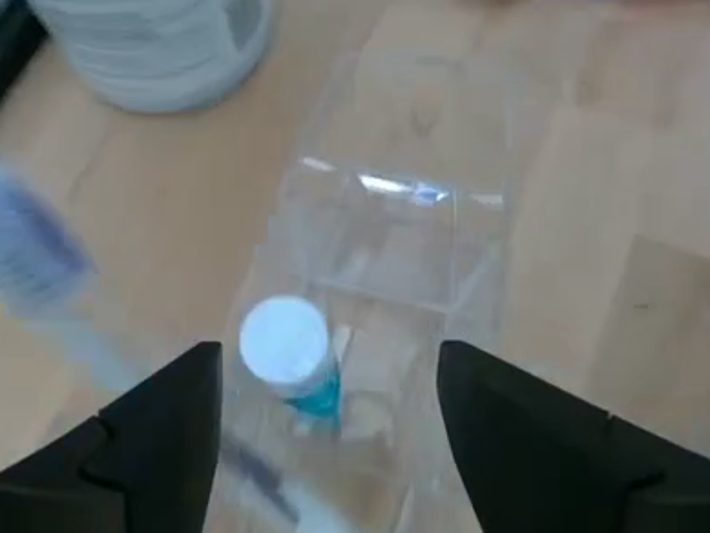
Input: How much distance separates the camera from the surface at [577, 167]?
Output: 268 mm
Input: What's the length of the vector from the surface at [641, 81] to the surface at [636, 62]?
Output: 10 mm
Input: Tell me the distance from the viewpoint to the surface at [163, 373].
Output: 87 mm
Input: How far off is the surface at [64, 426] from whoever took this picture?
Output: 229 mm
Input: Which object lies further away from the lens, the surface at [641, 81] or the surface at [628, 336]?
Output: the surface at [641, 81]
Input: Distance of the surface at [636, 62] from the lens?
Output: 285 mm
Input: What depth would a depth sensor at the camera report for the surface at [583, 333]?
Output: 245 mm
